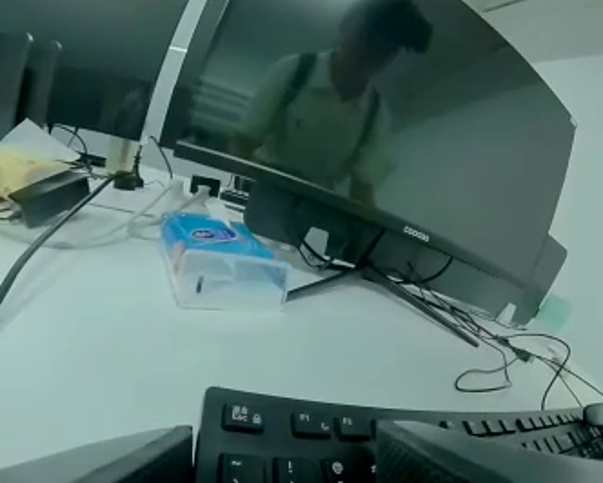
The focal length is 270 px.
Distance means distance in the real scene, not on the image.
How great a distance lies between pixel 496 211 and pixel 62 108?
856mm

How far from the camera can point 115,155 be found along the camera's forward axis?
22.53 inches

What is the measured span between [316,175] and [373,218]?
0.284 feet

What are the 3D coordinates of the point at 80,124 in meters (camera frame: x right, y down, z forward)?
(-0.468, -0.275, 0.487)

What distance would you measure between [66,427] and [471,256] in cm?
47.4

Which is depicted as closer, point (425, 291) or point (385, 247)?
point (385, 247)

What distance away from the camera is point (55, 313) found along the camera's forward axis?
137 mm

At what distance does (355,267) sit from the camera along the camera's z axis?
43.8cm

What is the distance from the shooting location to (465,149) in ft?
1.128

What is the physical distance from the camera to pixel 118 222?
1.056ft

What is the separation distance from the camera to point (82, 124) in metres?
0.489

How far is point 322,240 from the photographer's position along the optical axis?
0.452 meters

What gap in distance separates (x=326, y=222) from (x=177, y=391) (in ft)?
1.164

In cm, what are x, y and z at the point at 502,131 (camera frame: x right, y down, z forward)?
(29.3, -17.2, 35.5)

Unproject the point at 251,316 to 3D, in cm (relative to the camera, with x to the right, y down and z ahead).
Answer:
(-4.3, 6.5, 22.6)

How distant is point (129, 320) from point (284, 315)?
0.136 meters

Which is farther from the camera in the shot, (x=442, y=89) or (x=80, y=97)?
(x=80, y=97)

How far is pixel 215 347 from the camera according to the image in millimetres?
173

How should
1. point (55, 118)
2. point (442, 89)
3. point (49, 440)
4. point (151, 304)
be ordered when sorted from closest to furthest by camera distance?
point (49, 440) < point (151, 304) < point (442, 89) < point (55, 118)

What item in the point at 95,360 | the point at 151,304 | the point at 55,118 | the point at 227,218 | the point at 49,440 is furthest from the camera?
the point at 55,118

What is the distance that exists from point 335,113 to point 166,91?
531mm

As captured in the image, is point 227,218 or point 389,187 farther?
point 389,187

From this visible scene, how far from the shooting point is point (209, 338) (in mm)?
179
